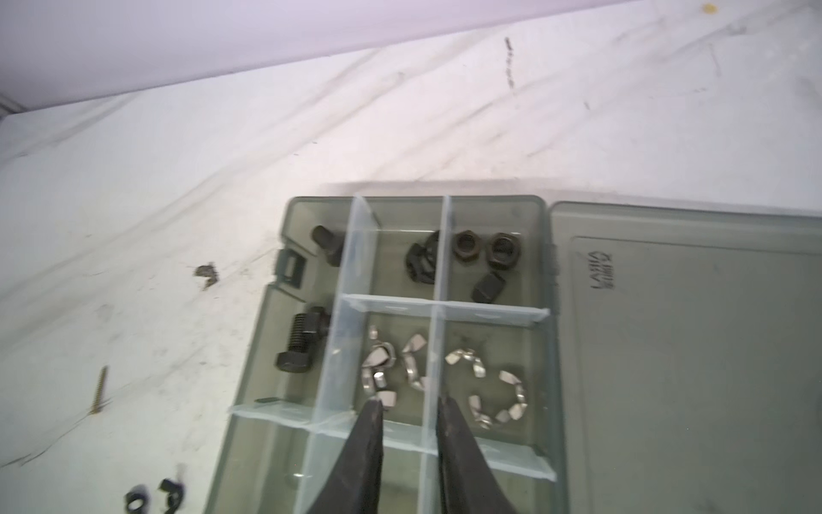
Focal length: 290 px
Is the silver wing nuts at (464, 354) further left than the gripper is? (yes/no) no
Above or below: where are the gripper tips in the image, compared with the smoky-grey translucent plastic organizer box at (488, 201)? In the image, the gripper tips are below the smoky-grey translucent plastic organizer box at (488, 201).
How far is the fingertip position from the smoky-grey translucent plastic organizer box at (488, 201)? About 14.8 cm.
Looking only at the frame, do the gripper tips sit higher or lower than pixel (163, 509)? In the frame, the gripper tips appear higher than pixel (163, 509).
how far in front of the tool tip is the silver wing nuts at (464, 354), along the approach 9.4 cm from the fingertips.
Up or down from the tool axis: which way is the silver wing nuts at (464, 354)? It's down in the gripper's frame.
